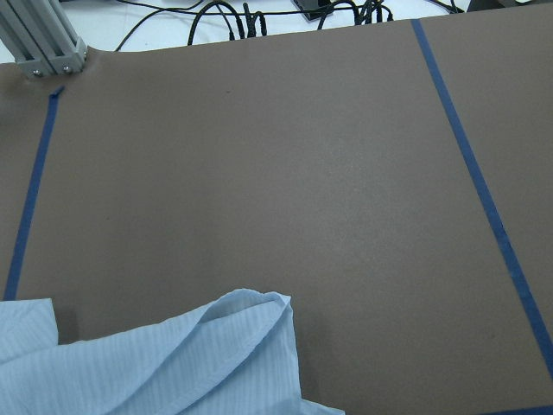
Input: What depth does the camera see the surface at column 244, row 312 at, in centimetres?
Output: Around 30.0 cm
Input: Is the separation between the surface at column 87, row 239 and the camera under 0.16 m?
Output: No
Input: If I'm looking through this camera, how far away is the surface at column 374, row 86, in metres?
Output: Around 0.409 m
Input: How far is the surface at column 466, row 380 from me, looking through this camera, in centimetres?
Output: Around 27.1 cm
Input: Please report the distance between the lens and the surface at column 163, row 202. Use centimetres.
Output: Around 35.5 cm
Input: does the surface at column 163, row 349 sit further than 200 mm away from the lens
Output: Yes
